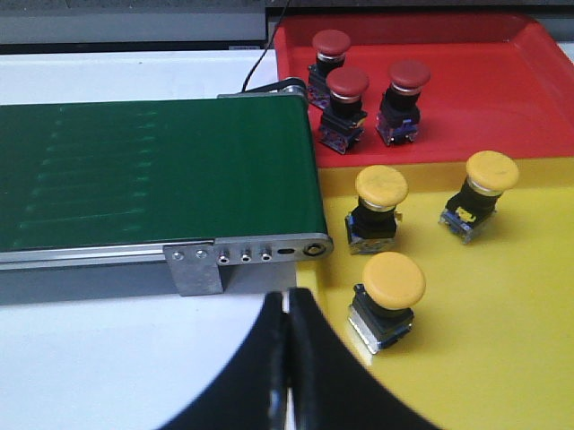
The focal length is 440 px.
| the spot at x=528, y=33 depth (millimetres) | 548 |
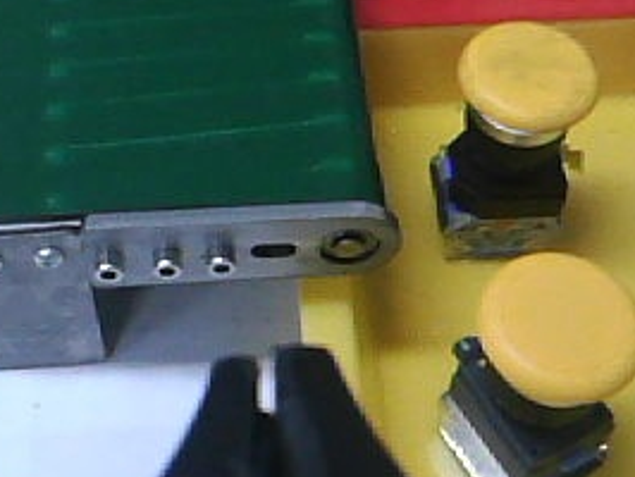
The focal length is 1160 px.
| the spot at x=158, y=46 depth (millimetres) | 326 |
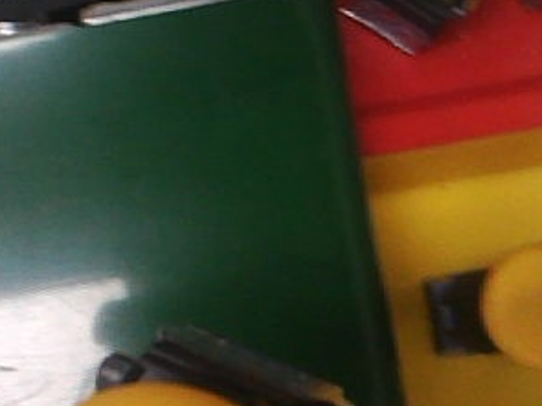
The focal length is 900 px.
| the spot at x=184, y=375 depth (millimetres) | 125 |
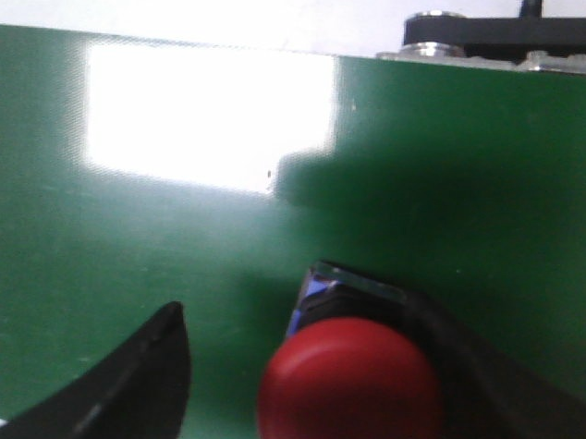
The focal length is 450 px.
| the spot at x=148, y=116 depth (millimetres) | 169 |
